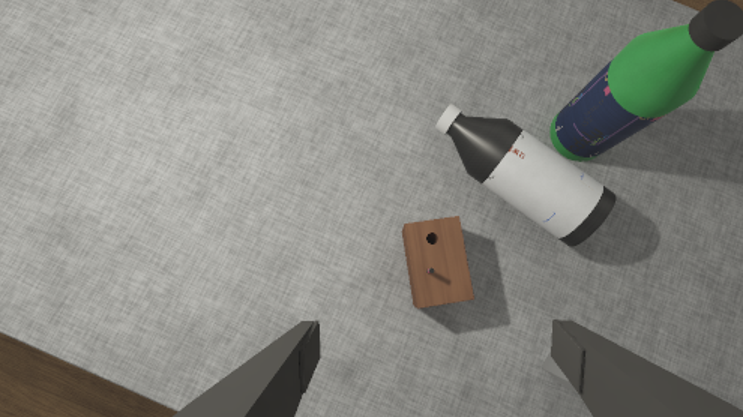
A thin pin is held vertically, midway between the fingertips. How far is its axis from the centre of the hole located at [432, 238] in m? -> 0.07
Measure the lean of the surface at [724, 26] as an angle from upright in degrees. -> 90
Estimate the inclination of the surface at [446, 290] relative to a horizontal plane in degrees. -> 0
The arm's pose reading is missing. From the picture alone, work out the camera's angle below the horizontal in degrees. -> 78
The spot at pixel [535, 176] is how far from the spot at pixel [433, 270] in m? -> 0.13
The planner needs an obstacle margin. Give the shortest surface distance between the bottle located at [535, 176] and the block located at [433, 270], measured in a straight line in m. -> 0.05
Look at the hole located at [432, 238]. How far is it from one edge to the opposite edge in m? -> 0.01
